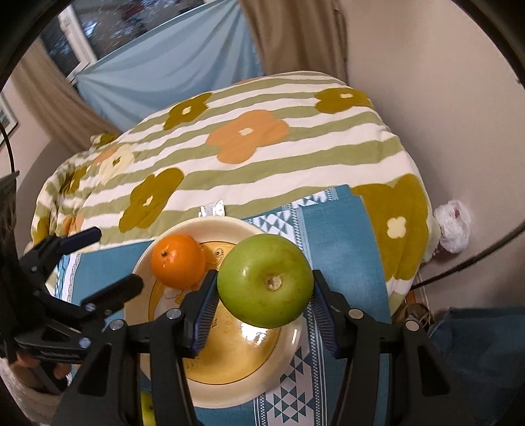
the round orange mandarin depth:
18 cm
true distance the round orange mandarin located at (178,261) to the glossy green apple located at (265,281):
12 cm
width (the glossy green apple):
5 cm
